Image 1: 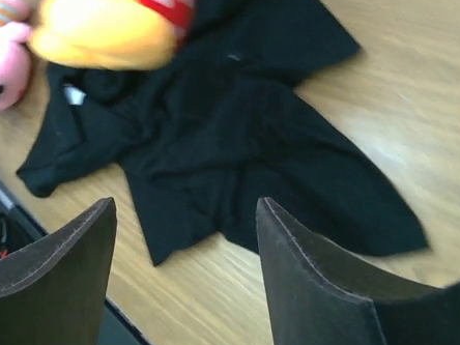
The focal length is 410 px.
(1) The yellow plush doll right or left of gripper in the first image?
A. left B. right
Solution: A. left
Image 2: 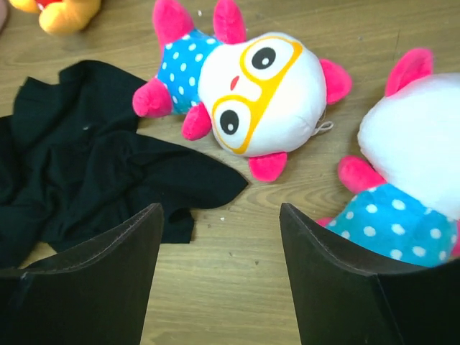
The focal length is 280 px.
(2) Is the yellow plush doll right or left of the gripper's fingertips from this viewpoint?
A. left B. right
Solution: A. left
